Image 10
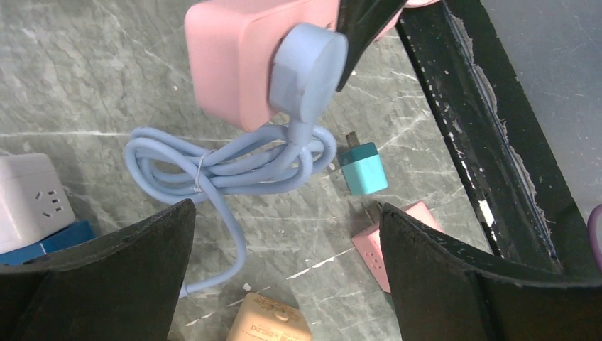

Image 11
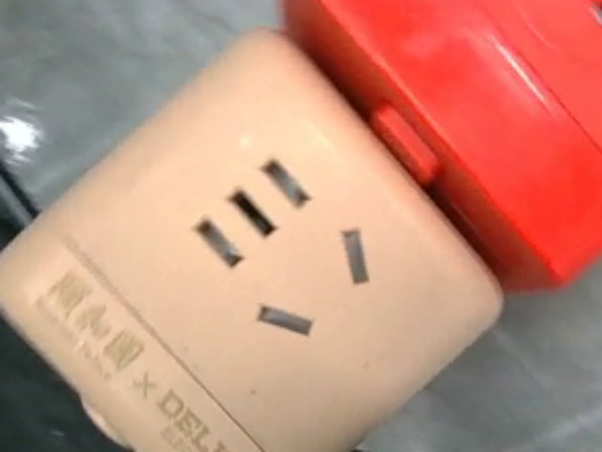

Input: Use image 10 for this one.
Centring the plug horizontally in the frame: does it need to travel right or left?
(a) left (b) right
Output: (b)
